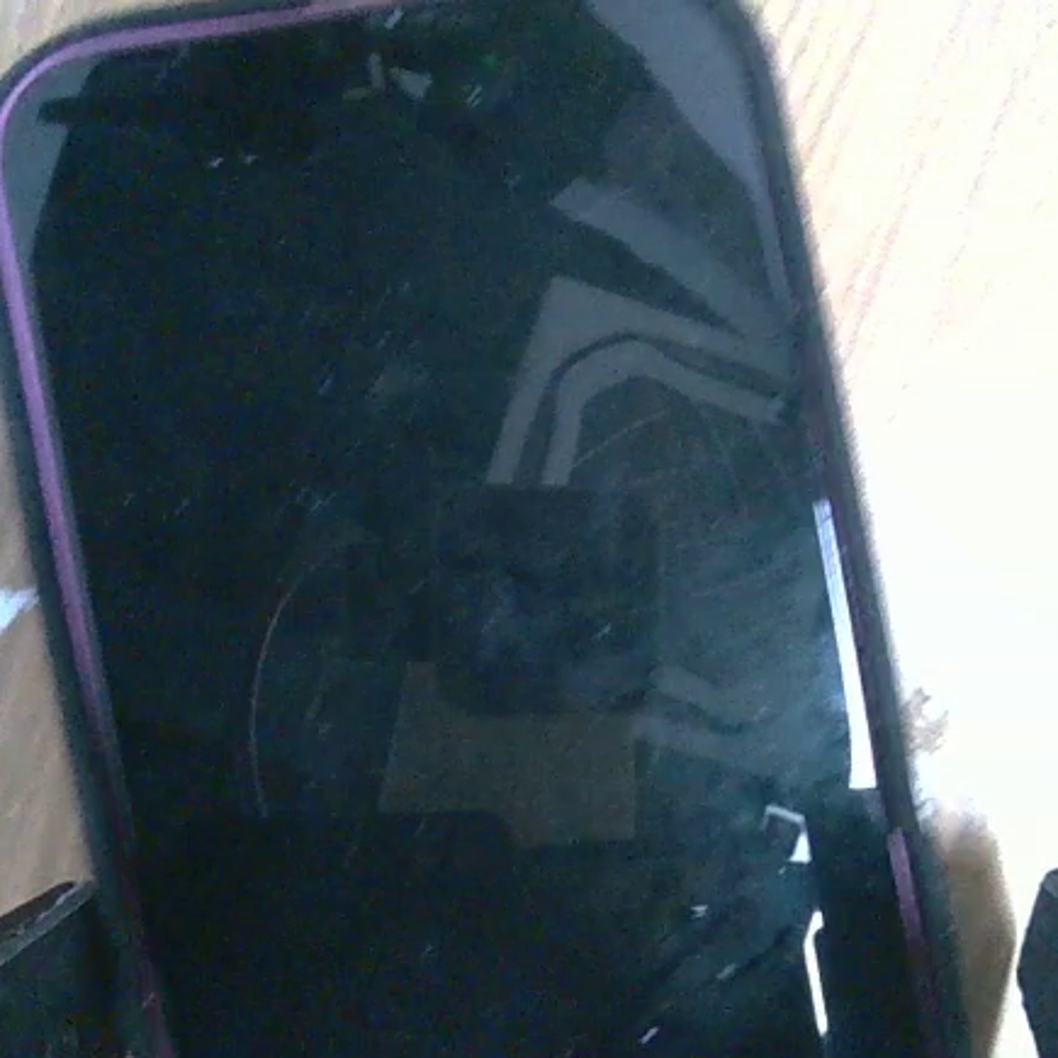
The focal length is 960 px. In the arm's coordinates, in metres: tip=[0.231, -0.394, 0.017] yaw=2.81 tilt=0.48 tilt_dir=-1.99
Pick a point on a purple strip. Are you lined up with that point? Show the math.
Purple strip: at (42, 443)
Going straight down, the gripper lands at: (572, 928)
Error right in the image ~ -0.052 m
Error up in the image ~ 0.050 m
Image right, in the arm's axes = (cos(yaw), sin(yaw)) = (cos(2.81), sin(2.81)) = (-0.946, 0.326)
Image up, in the arm's axes = (-sin(yaw), cos(yaw)) = (-0.326, -0.946)
Move = error right * image right + error up * image up = -0.052 * (-0.946, 0.326) + 0.050 * (-0.326, -0.946) = (0.033, -0.064) m
Goal = tip + move = (0.231, -0.394) + (0.033, -0.064) = (0.264, -0.458) m
Length of the move = sqrt(0.033**2 + (-0.064)**2) = 0.072 m
Lined up (within 0.02 m)? 0.072 >= 0.02, so no
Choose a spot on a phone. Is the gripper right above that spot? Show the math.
Phone: at (458, 577)
Going straight down, the gripper lands at: (572, 928)
Error right in the image ~ -0.010 m
Error up in the image ~ 0.036 m
Image right, in the arm's axes = (cos(yaw), sin(yaw)) = (cos(2.81), sin(2.81)) = (-0.946, 0.326)
Image up, in the arm's axes = (-sin(yaw), cos(yaw)) = (-0.326, -0.946)
Move = error right * image right + error up * image up = -0.010 * (-0.946, 0.326) + 0.036 * (-0.326, -0.946) = (-0.002, -0.037) m
Goal = tip + move = (0.231, -0.394) + (-0.002, -0.037) = (0.229, -0.431) m
Length of the move = sqrt((-0.002)**2 + (-0.037)**2) = 0.037 m
Lined up (within 0.02 m)? 0.037 >= 0.02, so no
